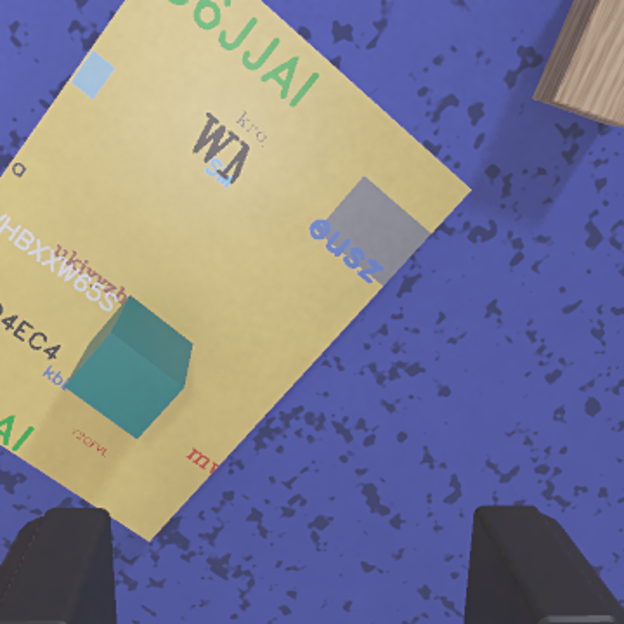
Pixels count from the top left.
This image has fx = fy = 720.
<question>The distance from the gripper fingertips to the block located at (132, 368) is what, in centimeters?</question>
<answer>16.1 cm</answer>
<question>Would the hand remain short of the block located at (611, 58) following a 8.1 cm forward move along its axis?</question>
<answer>yes</answer>
<question>How far apart sideways are the gripper tips and the block located at (611, 58), and in what direction, in centimeters?</question>
<answer>13.3 cm right</answer>
